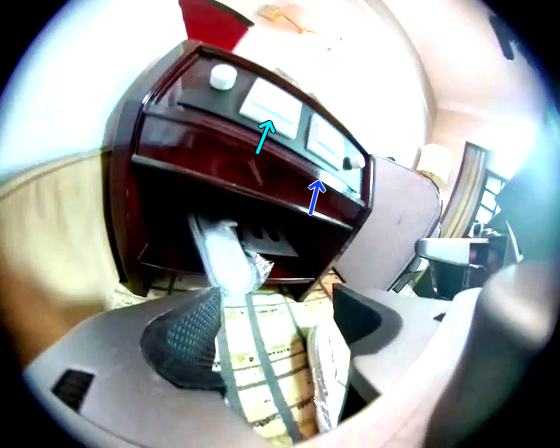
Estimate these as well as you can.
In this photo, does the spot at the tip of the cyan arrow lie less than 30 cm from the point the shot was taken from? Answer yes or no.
Yes.
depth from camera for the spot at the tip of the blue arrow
I'd estimate 21.9 cm.
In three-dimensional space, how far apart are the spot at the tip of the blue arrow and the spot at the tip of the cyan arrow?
Around 12.4 cm.
